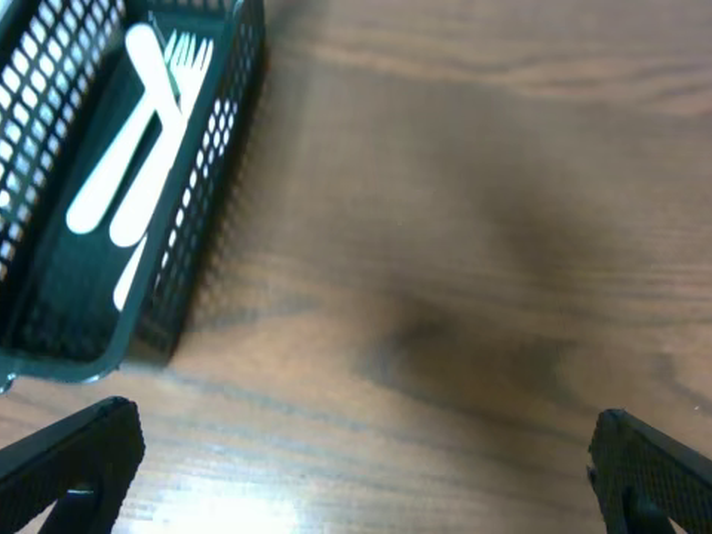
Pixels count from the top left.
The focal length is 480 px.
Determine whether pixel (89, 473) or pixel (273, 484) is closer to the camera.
pixel (89, 473)
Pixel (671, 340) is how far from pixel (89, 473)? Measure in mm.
309
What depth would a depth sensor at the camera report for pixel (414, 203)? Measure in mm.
316
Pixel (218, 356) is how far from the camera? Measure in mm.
280
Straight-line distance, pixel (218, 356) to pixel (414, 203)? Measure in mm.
155
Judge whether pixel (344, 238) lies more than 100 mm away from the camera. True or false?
true
